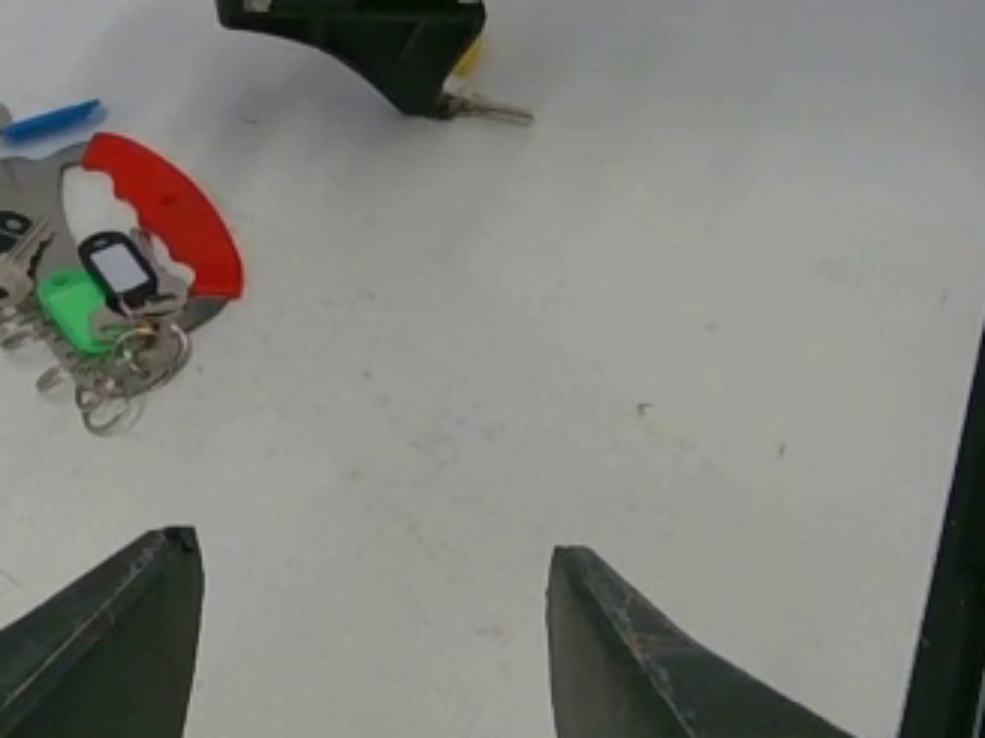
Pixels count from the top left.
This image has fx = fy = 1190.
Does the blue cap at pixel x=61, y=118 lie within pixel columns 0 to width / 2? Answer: Yes
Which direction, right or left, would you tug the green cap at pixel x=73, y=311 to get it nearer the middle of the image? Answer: Right
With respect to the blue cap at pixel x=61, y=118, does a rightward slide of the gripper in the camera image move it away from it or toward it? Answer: Away from it
